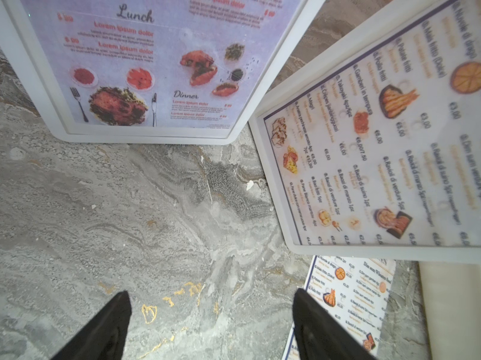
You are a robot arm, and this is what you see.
Input: Is the DIM SUM INN menu at column 380, row 140 to the left or right of the lilac SPECIAL MENU at column 145, row 62 in the image?
Output: Right
Input: Which vertical direction in the image is the lilac SPECIAL MENU at column 145, row 62 from the DIM SUM INN menu at column 380, row 140? Answer up or down.
Output: Up
Input: fingertips short of the DIM SUM INN menu at column 380, row 140 after moving the gripper 100mm forward?
Output: No
